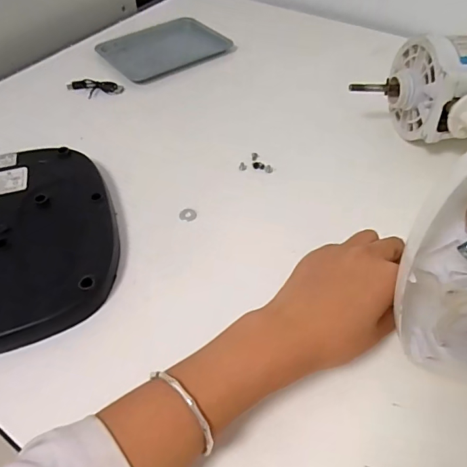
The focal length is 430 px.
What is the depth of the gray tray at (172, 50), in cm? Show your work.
Edge pixels: (95, 49), (233, 43)
Physical size ≈ 20.1 cm
Size in the image = √((233 - 95)² + (49 - 43)²) = 138 px
Distance from the camera = focal length · physical size / size in the image = 430 · 20.1 / 138 = 62.6 cm
